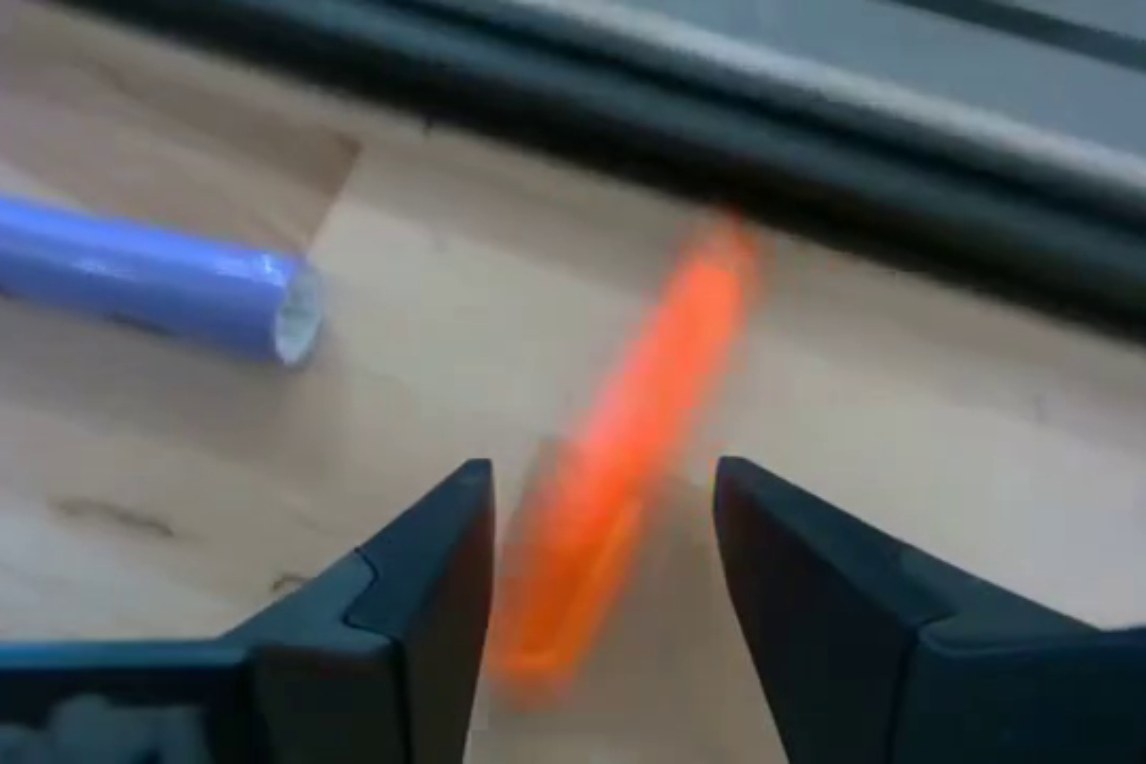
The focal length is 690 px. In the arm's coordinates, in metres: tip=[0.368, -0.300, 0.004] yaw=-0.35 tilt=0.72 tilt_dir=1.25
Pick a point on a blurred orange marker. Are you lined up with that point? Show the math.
Blurred orange marker: at (620, 459)
Where the gripper would land if lowered straight down: (614, 504)
Gap right in the image ≈ 0.001 m
Gap up in the image ≈ 0.008 m
Image right, in the arm's axes = (cos(yaw), sin(yaw)) = (cos(-0.35), sin(-0.35)) = (0.939, -0.343)
Image up, in the arm's axes = (-sin(yaw), cos(yaw)) = (0.343, 0.939)
Move = gap right × image right + gap up × image up = 0.001 × (0.939, -0.343) + 0.008 × (0.343, 0.939) = (0.004, 0.007) m
Target = tip + move = (0.368, -0.300) + (0.004, 0.007) = (0.372, -0.293) m
Length of the move = √(0.004² + 0.007²) = 0.008 m
Lined up (within 0.02 m)? 0.008 < 0.02, so yes
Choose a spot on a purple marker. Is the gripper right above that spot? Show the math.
Purple marker: at (90, 266)
Where the gripper would land if lowered straight down: (614, 504)
Gap right in the image ≈ -0.088 m
Gap up in the image ≈ 0.036 m
Image right, in the arm's axes = (cos(yaw), sin(yaw)) = (cos(-0.35), sin(-0.35)) = (0.939, -0.343)
Image up, in the arm's axes = (-sin(yaw), cos(yaw)) = (0.343, 0.939)
Move = gap right × image right + gap up × image up = -0.088 × (0.939, -0.343) + 0.036 × (0.343, 0.939) = (-0.070, 0.064) m
Target = tip + move = (0.368, -0.300) + (-0.070, 0.064) = (0.298, -0.236) m
Length of the move = √((-0.070)² + 0.064²) = 0.095 m
Lined up (within 0.02 m)? 0.095 ≥ 0.02, so no
